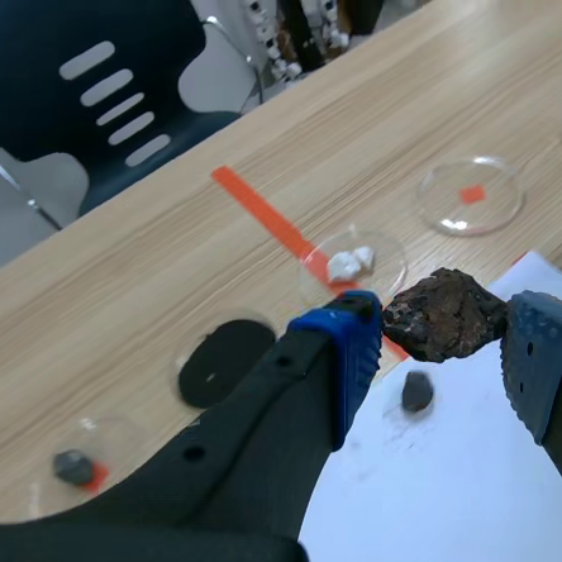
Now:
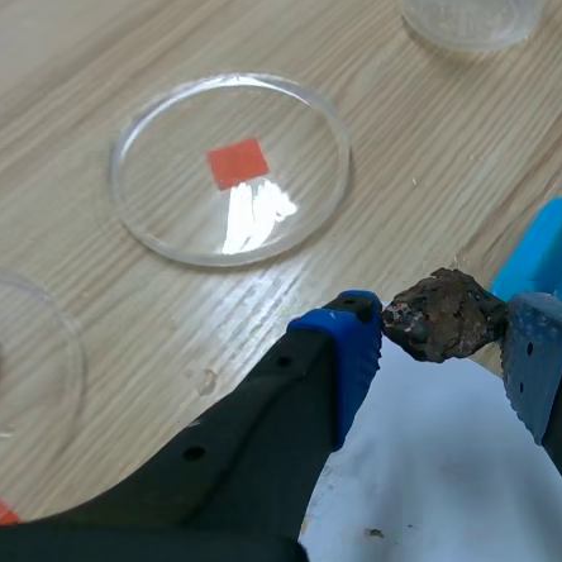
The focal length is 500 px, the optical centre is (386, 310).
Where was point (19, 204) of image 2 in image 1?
[381, 205]
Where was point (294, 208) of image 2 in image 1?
[493, 214]
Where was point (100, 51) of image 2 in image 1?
[414, 145]
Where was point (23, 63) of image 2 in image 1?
[382, 150]
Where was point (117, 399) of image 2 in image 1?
[417, 276]
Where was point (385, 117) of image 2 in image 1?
[543, 178]
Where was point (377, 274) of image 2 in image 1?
[529, 242]
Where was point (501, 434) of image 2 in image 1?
out of view
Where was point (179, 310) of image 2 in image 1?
[443, 248]
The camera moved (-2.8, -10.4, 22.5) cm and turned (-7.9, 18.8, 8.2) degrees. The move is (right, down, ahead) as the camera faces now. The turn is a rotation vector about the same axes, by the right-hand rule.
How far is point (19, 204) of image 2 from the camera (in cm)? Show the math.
In image 1: (381, 205)
Lens distortion: too large to triangulate
Depth ≈ 18.4 cm
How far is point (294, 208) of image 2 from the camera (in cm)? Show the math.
In image 1: (493, 214)
Lens distortion: small
With the camera's turn undone = (493, 214) rotated by (7.9, -18.8, -8.2) degrees = (308, 138)
Parallax in y = 138 - 208 = -70 px
Pixels from centre = 138 - 310 = -172 px
Depth = (focal length * move down - pixels from centre * move ahead) / parallax = (500 * (-10.4) - (-172) * 22.5) / (-70) = (-5200 - (-3870)) / (-70) = -1330 / (-70) = 19.0 cm
